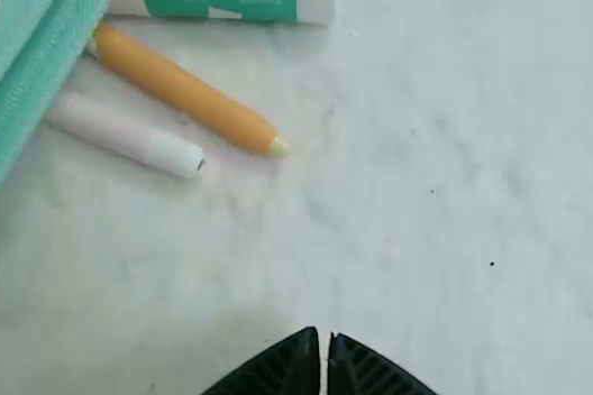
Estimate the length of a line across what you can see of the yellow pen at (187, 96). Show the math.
Real size ≈ 1.2 cm
Opposite edges: (179, 110), (198, 79)
Size in the image = √((198 - 179)² + (110 - 79)²) = 36 px
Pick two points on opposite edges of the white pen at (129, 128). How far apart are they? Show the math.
Real size ≈ 1.4 cm
Opposite edges: (119, 154), (136, 114)
Size in the image = √((136 - 119)² + (154 - 114)²) = 43 px
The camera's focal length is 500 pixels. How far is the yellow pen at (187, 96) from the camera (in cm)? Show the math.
Depth = focal length · real size / size in the image = 500 · 1.2 / 36 = 16.7 cm
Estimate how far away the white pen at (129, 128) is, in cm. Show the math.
Depth = focal length · real size / size in the image = 500 · 1.4 / 43 = 16.3 cm
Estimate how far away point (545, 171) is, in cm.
17.3
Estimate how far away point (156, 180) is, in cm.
16.3
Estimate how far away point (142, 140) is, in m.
0.16
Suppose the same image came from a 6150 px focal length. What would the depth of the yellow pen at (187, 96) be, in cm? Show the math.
Depth = focal length · real size / size in the image = 6150 · 1.2 / 36 = 205.0 cm
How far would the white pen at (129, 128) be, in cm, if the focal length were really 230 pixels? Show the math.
Depth = focal length · real size / size in the image = 230 · 1.4 / 43 = 7.5 cm
